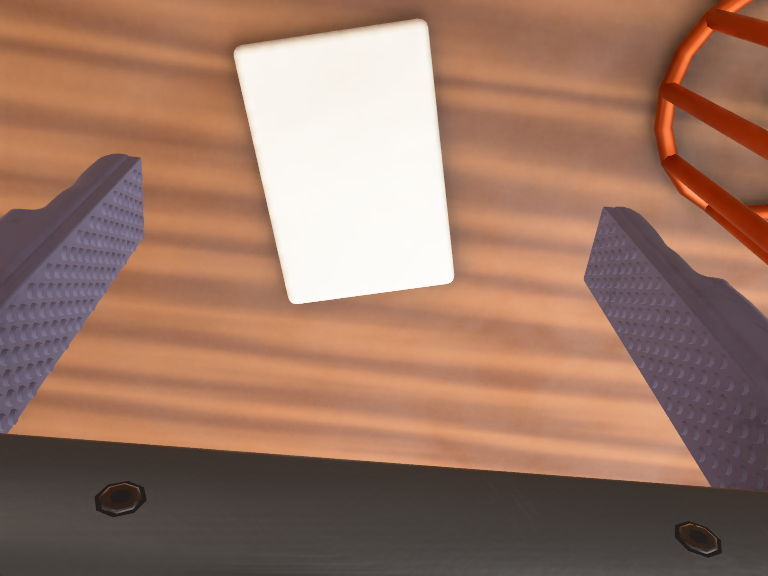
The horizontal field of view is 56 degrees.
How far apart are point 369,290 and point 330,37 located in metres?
0.086

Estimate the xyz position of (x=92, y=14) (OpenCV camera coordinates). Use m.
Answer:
(-0.088, -0.082, 0.218)

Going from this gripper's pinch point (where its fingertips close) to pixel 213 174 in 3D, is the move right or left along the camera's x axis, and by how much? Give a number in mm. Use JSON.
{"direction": "left", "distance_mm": 54}

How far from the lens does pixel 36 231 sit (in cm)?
14.5

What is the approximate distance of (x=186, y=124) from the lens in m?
0.234

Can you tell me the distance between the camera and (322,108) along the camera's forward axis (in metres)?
0.227

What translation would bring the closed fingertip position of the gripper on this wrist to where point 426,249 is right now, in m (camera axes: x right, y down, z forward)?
(0.018, 0.006, 0.042)

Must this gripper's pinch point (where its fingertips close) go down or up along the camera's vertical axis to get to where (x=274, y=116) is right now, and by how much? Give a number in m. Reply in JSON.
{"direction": "up", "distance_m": 0.035}

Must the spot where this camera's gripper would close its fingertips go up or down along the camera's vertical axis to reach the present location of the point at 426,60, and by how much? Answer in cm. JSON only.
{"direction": "up", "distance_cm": 5.0}

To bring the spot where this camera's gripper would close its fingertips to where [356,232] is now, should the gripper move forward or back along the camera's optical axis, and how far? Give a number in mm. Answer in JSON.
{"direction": "forward", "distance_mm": 38}

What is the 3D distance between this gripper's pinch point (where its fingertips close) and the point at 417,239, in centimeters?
4.3

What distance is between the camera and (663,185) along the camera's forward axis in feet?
0.811

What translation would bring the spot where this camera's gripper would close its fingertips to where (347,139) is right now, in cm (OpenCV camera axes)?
(-0.9, -2.8, 2.4)

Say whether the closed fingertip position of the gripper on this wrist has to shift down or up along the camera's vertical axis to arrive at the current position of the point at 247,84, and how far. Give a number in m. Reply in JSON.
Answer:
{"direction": "up", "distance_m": 0.043}

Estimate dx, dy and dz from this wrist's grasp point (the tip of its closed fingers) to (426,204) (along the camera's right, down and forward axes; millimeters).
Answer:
(17, -9, 35)

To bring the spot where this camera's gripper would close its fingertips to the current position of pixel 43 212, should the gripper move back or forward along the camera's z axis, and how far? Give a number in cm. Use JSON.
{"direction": "back", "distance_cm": 5.3}

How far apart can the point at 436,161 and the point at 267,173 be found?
0.181ft

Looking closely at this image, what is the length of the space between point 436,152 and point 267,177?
0.056m

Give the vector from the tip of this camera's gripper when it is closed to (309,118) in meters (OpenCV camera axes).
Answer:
(-0.020, -0.034, 0.021)

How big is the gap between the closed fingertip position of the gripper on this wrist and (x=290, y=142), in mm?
45
